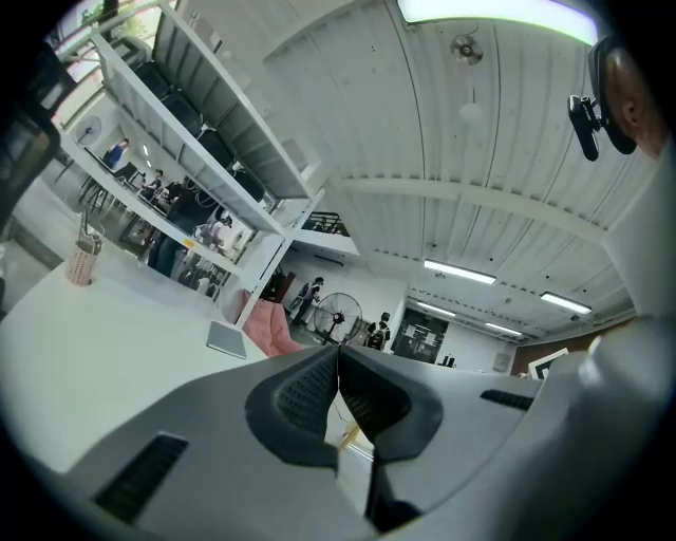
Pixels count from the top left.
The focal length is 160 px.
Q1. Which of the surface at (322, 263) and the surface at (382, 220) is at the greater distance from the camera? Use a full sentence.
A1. Comparing the surface at (382, 220) and the surface at (322, 263), the more distant object is the surface at (322, 263).

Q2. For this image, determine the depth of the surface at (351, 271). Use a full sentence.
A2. Relative to the camera, the surface at (351, 271) sits at a depth of 18.1 feet.

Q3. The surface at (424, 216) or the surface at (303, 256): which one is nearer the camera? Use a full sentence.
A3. Comparing the surface at (424, 216) and the surface at (303, 256), the smaller distance from the camera belongs to the surface at (424, 216).

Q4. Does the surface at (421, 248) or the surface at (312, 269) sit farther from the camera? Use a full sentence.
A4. Comparing the surface at (312, 269) and the surface at (421, 248), the more distant object is the surface at (312, 269).

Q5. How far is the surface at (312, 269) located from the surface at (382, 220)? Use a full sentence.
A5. The estimated distance from the surface at (382, 220) to the surface at (312, 269) is 12.2 feet.

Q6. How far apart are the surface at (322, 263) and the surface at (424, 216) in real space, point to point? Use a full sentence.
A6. Taking depth into account, the surface at (322, 263) and the surface at (424, 216) are 13.9 feet apart.

